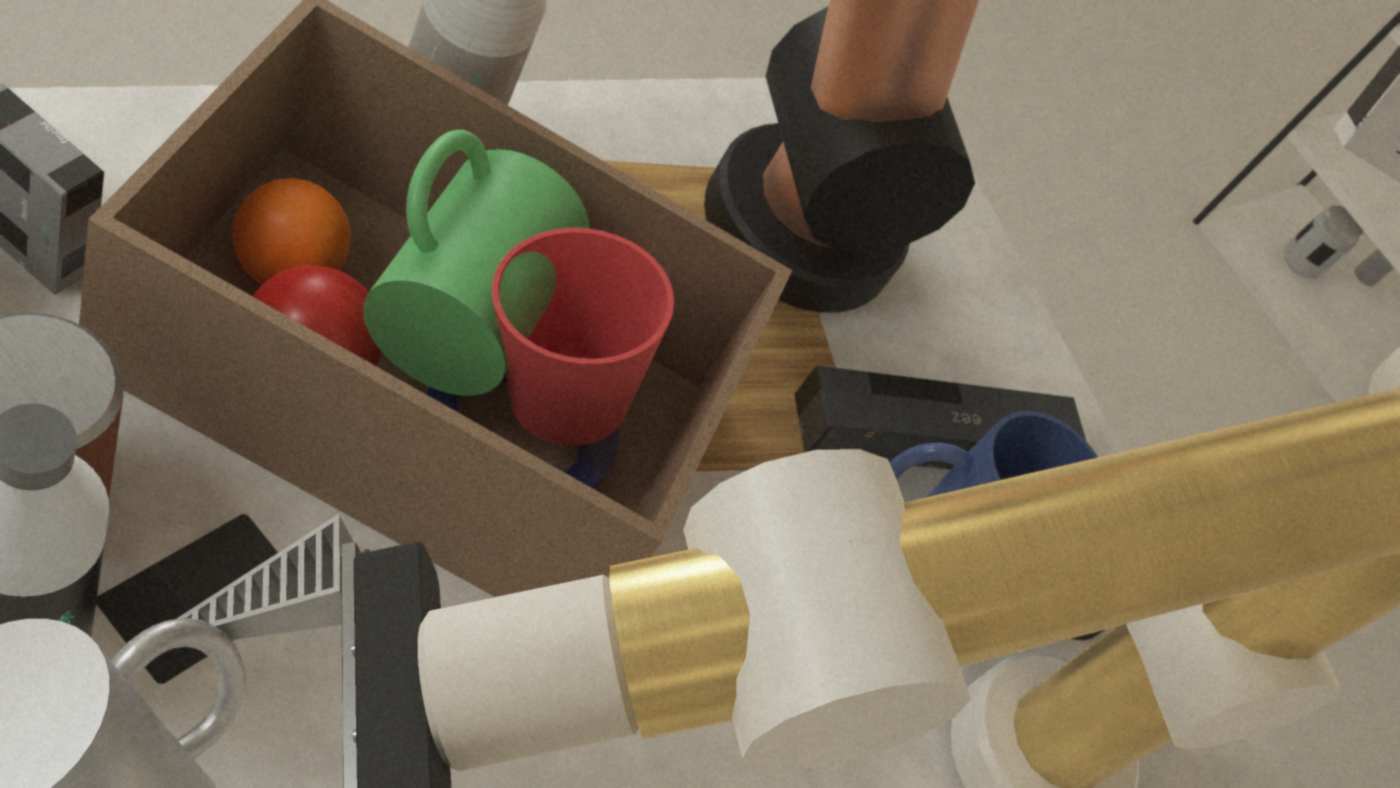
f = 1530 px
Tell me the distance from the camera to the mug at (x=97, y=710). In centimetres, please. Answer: Roughly 48.9 cm from the viewpoint.
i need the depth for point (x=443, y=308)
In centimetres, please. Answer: That's 74.8 cm.
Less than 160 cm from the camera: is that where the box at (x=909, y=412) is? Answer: yes
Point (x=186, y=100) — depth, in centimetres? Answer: 90.5 cm from the camera.
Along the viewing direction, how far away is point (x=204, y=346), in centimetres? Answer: It's 73.3 cm away.
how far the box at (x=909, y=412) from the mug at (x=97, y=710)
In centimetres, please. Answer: About 55.7 cm apart.
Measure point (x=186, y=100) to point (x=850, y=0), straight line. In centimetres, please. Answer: I'd say 39.5 cm.
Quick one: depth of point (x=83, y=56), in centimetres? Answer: About 186.2 cm.
